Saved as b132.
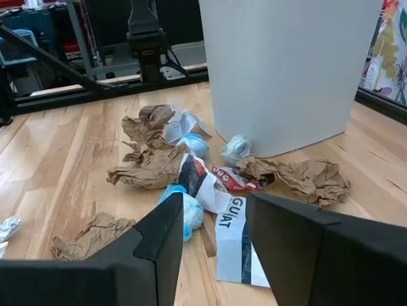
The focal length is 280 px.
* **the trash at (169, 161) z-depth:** 14 inches
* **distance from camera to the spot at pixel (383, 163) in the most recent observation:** 14 inches
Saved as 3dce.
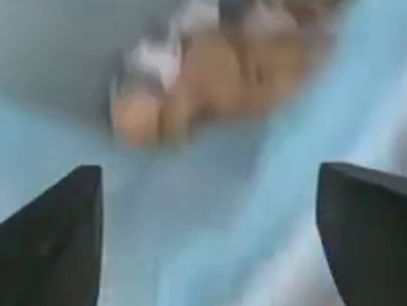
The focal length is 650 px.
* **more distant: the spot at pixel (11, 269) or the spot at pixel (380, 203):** the spot at pixel (380, 203)
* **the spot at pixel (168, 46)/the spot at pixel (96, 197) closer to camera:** the spot at pixel (96, 197)
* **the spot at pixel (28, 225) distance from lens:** 3 inches
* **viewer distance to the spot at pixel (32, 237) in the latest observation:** 3 inches
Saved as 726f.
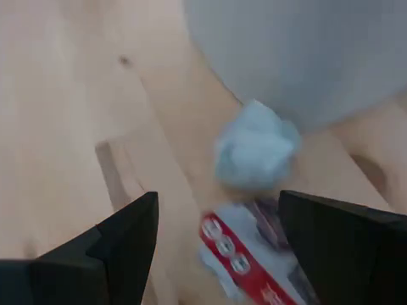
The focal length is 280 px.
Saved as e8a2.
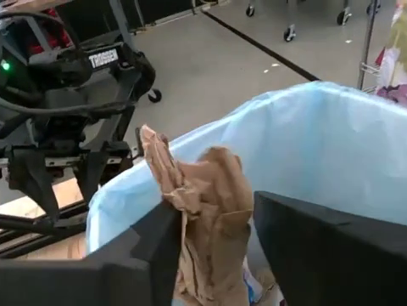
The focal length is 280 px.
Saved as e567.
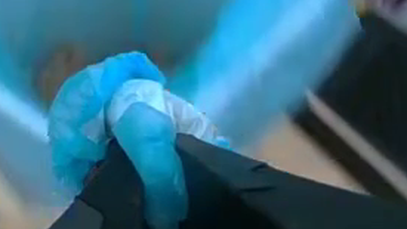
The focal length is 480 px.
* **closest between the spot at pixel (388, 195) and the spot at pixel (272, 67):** the spot at pixel (272, 67)
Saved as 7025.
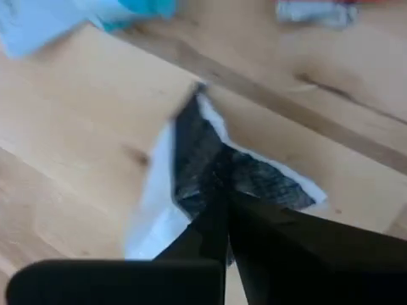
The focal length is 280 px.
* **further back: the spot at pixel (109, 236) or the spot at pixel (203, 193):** the spot at pixel (109, 236)
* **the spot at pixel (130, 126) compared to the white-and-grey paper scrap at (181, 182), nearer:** the white-and-grey paper scrap at (181, 182)
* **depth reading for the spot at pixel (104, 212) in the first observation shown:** 13 inches
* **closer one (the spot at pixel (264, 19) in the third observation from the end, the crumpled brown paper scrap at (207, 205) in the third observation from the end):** the crumpled brown paper scrap at (207, 205) in the third observation from the end
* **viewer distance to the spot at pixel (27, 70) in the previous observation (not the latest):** 14 inches
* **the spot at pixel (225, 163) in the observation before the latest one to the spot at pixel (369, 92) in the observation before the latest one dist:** 29 inches
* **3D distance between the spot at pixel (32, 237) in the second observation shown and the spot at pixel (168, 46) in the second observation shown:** 12 inches
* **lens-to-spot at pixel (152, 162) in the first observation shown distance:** 15 inches
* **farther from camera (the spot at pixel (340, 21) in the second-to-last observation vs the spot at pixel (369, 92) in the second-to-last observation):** the spot at pixel (369, 92) in the second-to-last observation
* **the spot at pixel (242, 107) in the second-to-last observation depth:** 8 inches
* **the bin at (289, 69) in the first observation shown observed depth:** 13 inches
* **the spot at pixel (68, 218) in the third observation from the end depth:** 22 inches
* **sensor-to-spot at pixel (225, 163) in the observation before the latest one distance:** 3 inches
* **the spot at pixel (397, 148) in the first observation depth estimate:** 15 inches
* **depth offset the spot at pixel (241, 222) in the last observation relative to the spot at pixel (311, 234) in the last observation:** 1 inch
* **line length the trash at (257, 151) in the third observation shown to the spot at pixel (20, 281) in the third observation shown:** 4 inches
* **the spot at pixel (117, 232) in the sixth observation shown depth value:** 6 inches
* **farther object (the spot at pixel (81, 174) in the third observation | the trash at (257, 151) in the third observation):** the spot at pixel (81, 174) in the third observation
